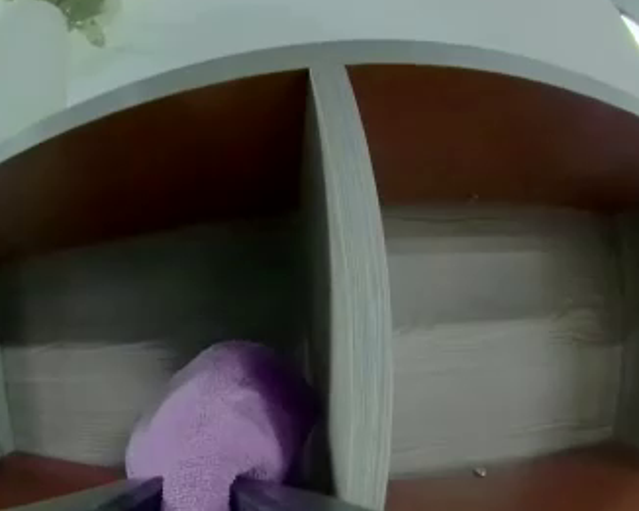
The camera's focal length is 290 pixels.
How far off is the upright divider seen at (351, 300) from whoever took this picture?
Approximately 8.5 centimetres

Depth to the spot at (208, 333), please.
Approximately 20.2 centimetres

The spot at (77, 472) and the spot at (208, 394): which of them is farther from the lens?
The spot at (77, 472)

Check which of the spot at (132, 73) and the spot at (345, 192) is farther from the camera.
The spot at (132, 73)

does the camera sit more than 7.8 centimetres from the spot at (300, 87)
Yes

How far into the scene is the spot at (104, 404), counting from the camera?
Approximately 17.4 centimetres

